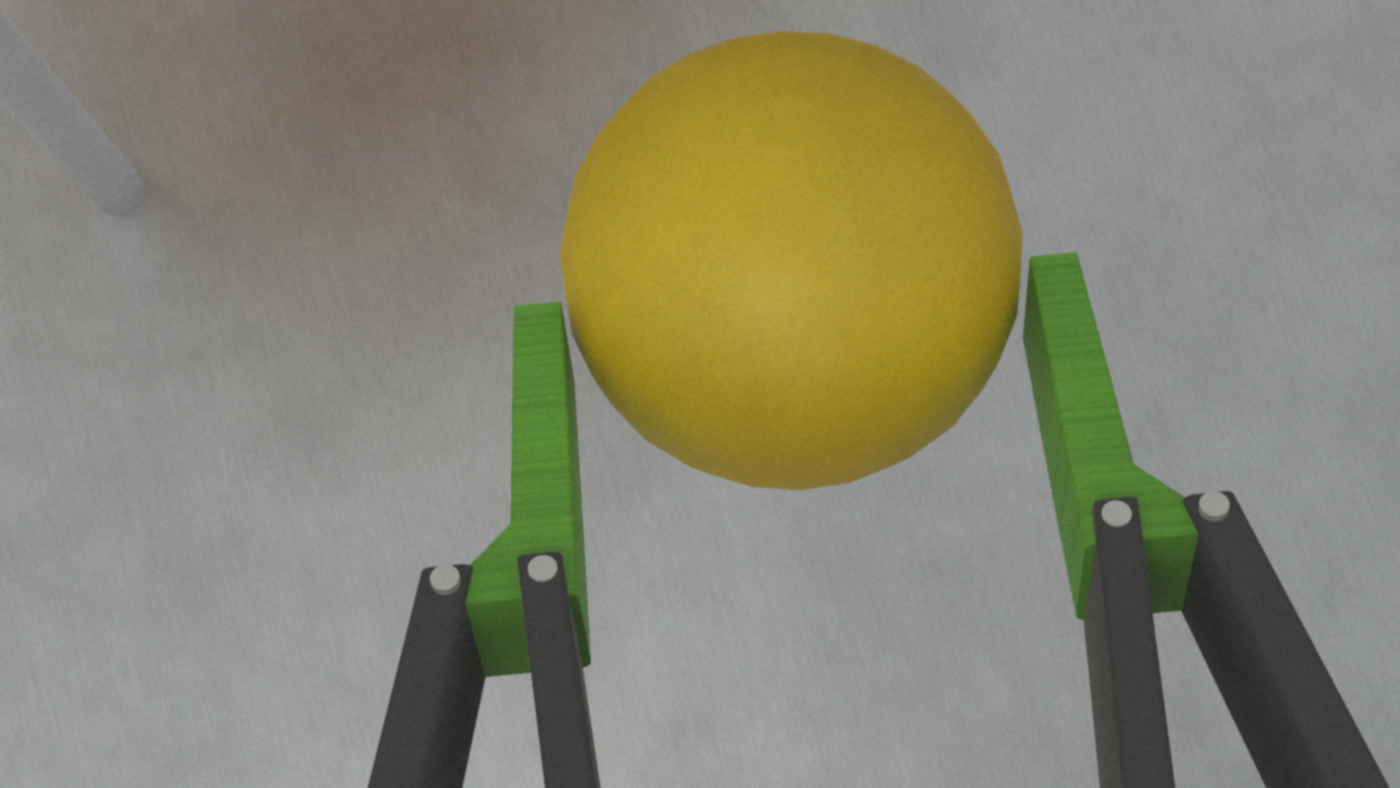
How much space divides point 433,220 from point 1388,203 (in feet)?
1.680

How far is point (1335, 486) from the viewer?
51.37 inches

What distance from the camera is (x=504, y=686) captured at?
1.295 metres

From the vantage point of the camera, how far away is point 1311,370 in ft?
4.324

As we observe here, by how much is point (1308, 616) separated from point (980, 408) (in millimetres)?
200

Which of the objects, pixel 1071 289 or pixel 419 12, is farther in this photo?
pixel 419 12

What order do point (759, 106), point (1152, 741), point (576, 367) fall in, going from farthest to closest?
point (576, 367) > point (759, 106) > point (1152, 741)

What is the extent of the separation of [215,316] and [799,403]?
986 millimetres

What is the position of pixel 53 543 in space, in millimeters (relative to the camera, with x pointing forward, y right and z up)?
(1317, -341, -79)

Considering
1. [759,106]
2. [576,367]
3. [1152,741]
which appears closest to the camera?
[1152,741]

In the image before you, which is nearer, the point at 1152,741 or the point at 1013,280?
the point at 1152,741

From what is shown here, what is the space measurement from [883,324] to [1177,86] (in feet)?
3.285

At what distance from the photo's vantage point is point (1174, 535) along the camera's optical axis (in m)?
0.383

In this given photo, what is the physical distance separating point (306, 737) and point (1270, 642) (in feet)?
3.204

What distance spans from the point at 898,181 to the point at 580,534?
0.077 m

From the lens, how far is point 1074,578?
0.398 meters

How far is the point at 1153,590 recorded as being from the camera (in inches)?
15.60

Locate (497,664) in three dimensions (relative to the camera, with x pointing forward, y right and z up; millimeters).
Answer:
(399, -32, -43)

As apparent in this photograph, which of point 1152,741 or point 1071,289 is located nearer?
point 1152,741

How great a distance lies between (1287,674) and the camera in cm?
36.6

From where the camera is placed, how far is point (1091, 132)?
4.426ft

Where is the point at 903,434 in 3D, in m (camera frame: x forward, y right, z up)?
(0.407, 0.033, -0.007)

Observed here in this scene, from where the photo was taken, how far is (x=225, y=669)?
130.0 cm
